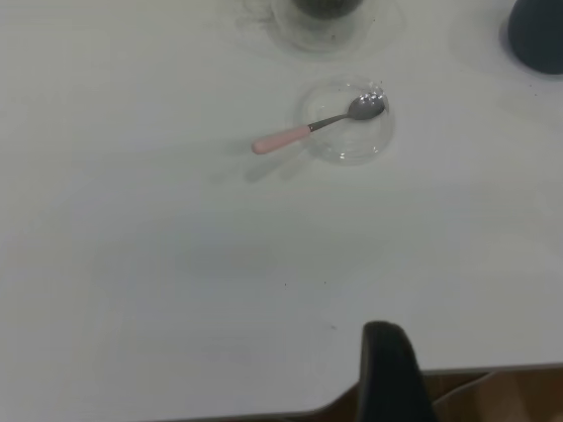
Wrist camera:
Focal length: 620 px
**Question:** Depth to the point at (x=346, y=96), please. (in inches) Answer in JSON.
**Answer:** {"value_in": 22.4}

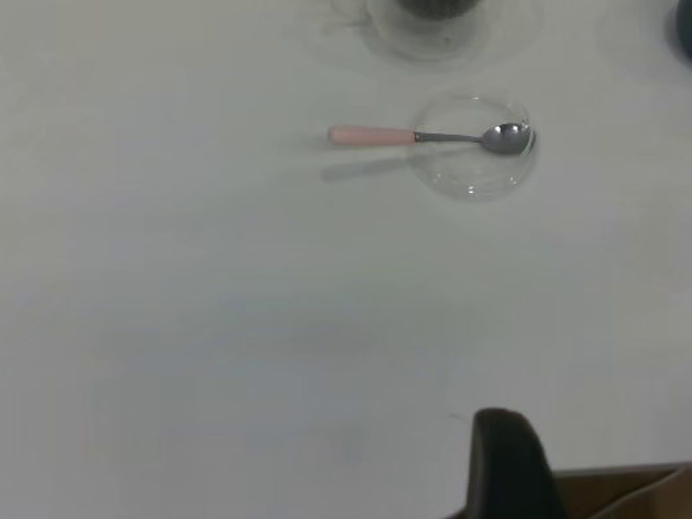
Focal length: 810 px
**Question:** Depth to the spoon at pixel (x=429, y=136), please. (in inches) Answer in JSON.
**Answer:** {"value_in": 22.4}

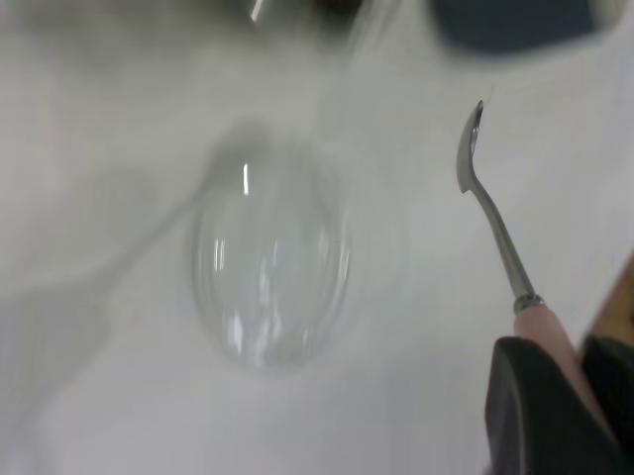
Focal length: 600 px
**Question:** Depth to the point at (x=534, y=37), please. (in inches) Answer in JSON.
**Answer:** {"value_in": 12.6}

